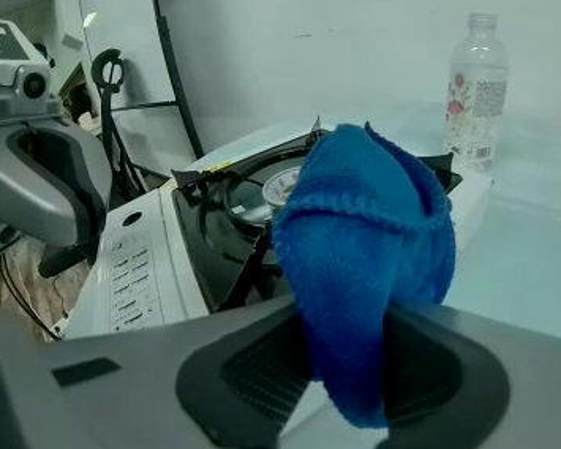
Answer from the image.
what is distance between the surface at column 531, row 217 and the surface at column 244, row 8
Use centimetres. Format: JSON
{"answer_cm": 112.1}

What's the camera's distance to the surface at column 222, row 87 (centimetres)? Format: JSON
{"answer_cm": 109.1}

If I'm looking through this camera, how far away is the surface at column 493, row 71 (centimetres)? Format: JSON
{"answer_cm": 17.6}

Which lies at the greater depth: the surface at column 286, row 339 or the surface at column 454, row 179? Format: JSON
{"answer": "surface at column 454, row 179"}

